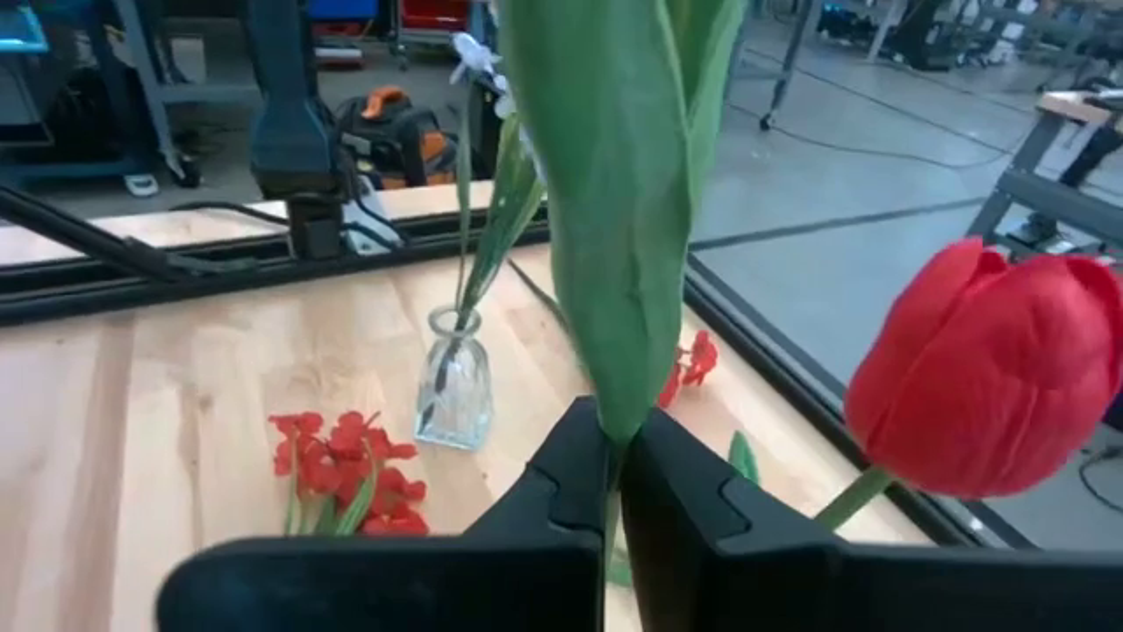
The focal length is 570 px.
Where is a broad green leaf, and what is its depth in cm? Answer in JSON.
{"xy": [590, 58], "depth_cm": 6.5}
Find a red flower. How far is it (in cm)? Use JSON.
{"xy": [985, 387], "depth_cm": 9.5}
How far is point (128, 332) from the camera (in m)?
0.51
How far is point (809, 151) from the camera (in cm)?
380.3
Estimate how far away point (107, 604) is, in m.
0.33
